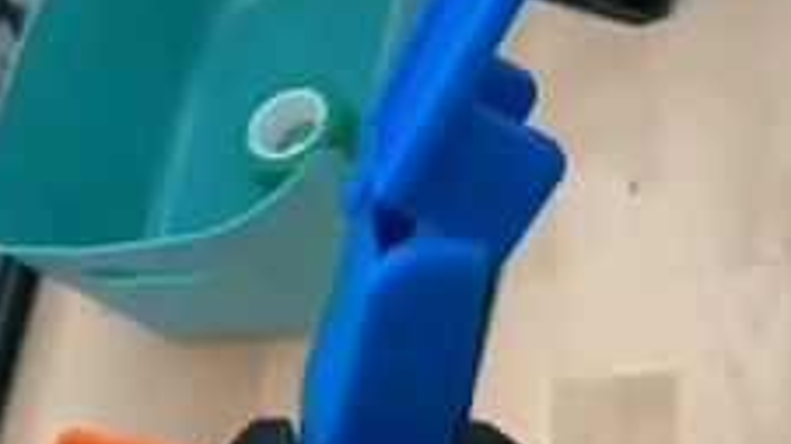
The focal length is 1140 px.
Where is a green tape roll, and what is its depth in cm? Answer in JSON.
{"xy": [299, 124], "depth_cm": 60.2}
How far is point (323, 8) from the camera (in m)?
0.659
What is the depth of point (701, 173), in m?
0.493
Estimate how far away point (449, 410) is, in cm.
9.1
